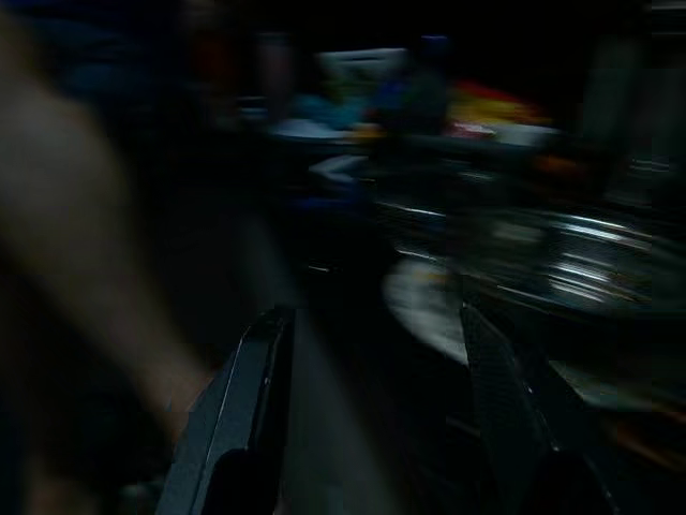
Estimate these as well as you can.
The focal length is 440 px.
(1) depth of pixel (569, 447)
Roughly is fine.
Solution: It's 67 mm away.
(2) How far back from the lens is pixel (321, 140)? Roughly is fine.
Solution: Depth: 817 mm.
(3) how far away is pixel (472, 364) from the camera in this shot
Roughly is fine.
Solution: Roughly 101 mm from the viewpoint.
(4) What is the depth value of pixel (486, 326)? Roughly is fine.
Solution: The camera is 96 mm from pixel (486, 326).
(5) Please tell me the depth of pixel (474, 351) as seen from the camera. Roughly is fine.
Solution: The camera is 100 mm from pixel (474, 351).
